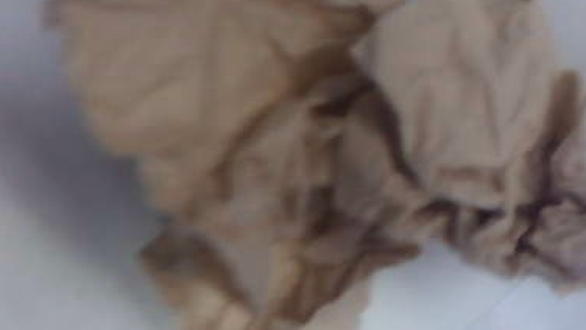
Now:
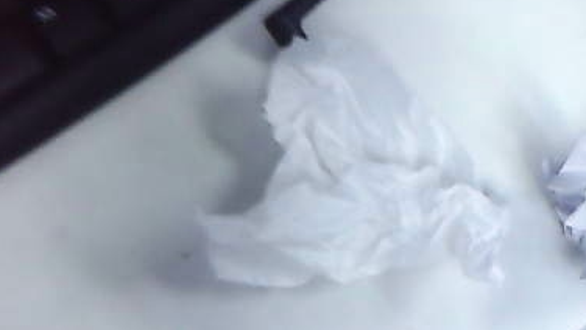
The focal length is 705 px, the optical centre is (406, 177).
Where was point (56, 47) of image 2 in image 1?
out of view
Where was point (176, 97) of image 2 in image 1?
out of view
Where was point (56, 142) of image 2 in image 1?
out of view
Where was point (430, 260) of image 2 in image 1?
out of view
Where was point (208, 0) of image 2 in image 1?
out of view
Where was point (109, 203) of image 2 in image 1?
out of view
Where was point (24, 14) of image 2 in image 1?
out of view
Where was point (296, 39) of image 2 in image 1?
out of view
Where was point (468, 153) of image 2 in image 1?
out of view
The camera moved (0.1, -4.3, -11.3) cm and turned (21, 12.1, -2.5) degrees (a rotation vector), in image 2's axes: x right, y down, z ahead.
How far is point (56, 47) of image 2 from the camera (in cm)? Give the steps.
Same point in image 1: out of view, so can't triangulate
Depth by eye ≈ 23.9 cm
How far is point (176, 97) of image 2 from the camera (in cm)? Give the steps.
Same point in image 1: out of view, so can't triangulate
Depth by eye ≈ 26.7 cm
